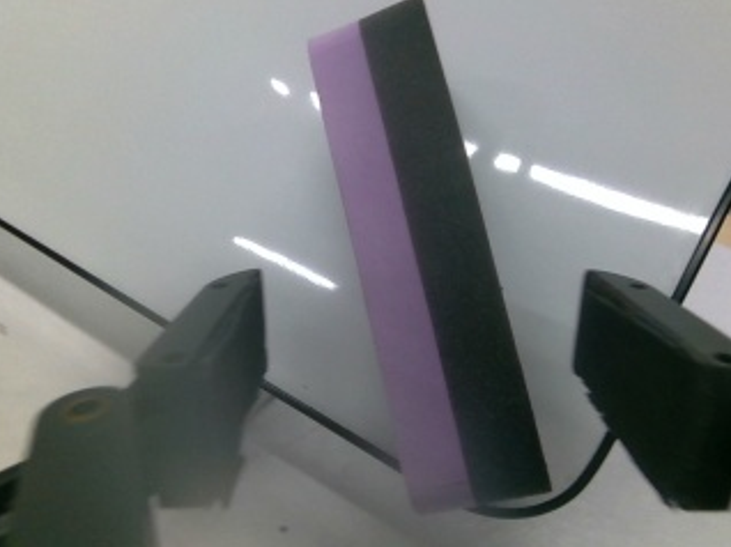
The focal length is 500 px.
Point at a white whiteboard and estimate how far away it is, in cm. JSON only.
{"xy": [120, 109], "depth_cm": 18.3}
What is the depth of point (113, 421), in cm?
6.1
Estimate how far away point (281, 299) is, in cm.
16.0
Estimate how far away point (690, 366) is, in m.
0.07
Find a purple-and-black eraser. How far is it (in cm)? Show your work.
Location: (431, 272)
Edge pixels: (359, 275), (488, 242)
Size in the image = √((488 - 359)² + (275 - 242)²) = 133 px
Physical size ≈ 2.6 cm
Distance = focal length · physical size / size in the image = 500 · 2.6 / 133 = 9.8 cm
